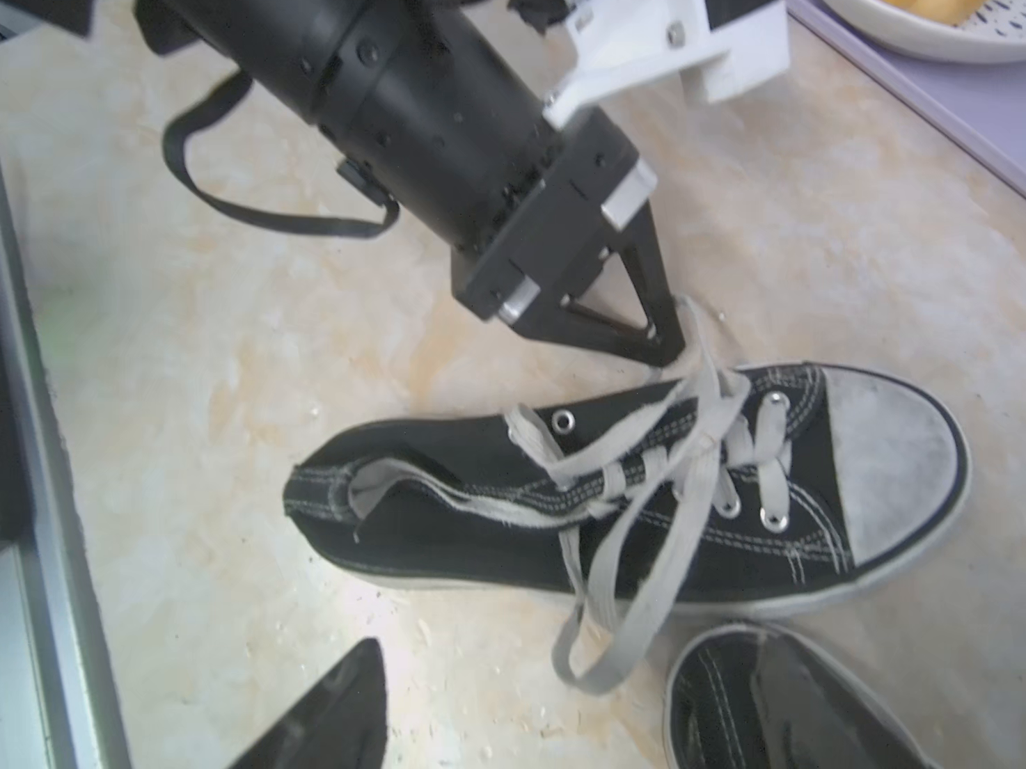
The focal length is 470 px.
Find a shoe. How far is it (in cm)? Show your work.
Location: (807, 460)
Edge pixels: (383, 585), (960, 431)
Span in pixels = √((960 - 383)² + (585 - 431)²) = 597 px
True span ≈ 23.5 cm
Distance = focal length · true span / span in pixels = 470 · 23.5 / 597 = 18.5 cm
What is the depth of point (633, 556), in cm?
17.6
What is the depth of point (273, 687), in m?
0.187
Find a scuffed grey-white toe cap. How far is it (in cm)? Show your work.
Location: (901, 451)
Edge pixels: (835, 467), (965, 447)
Span in pixels = √((965 - 835)² + (467 - 447)²) = 132 px
True span ≈ 5.0 cm
Distance = focal length · true span / span in pixels = 470 · 5.0 / 132 = 17.8 cm
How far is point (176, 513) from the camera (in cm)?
21.1
